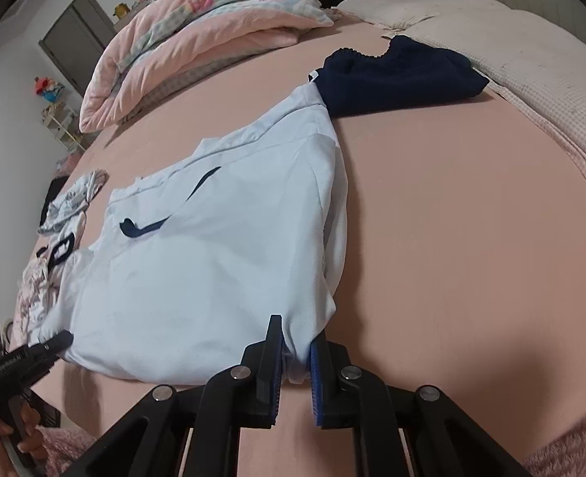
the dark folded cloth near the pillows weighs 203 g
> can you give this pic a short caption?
robot grippers folding laundry on a bed
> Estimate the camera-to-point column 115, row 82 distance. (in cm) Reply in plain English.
The camera is separated from point column 115, row 82 by 59.5 cm.
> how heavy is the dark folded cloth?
203 g
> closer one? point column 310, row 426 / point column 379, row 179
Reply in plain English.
Comparing point column 310, row 426 with point column 379, row 179, the nearer to the camera is point column 310, row 426.
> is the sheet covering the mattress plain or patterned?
plain
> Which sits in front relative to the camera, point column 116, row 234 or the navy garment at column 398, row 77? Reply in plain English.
Measured from the camera, the closer of point column 116, row 234 and the navy garment at column 398, row 77 is the navy garment at column 398, row 77.
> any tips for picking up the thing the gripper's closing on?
pinch the edge and lift slowly so it doesn't bunch up
